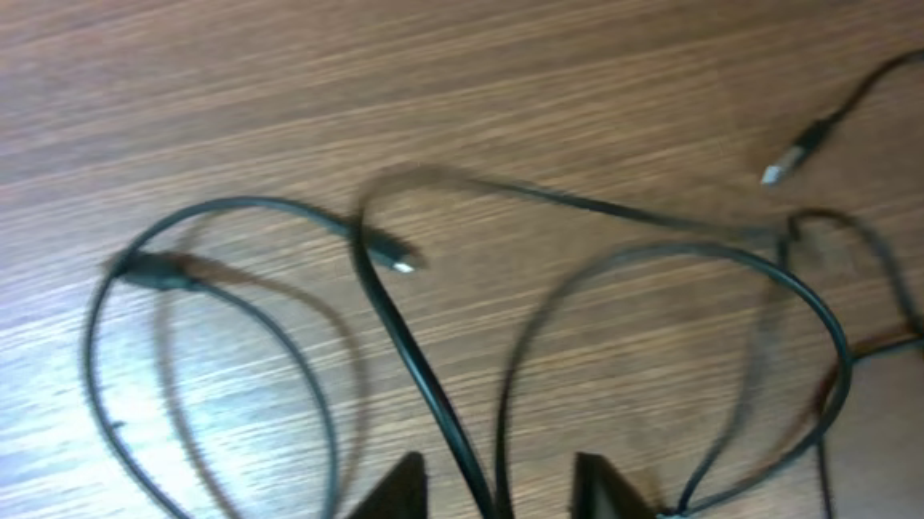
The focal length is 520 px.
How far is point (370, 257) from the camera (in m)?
0.227
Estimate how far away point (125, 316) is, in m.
0.228
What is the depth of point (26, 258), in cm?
23.2
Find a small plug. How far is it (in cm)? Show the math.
Position in the image: (809, 138)
Endpoints: (765, 185), (829, 120)
Span in pixels = √((829 − 765)² + (185 − 120)²) = 91 px
Physical span ≈ 3.8 cm
Depth = focal length × physical span ÷ span in pixels = 520 × 3.8 ÷ 91 = 21.7 cm
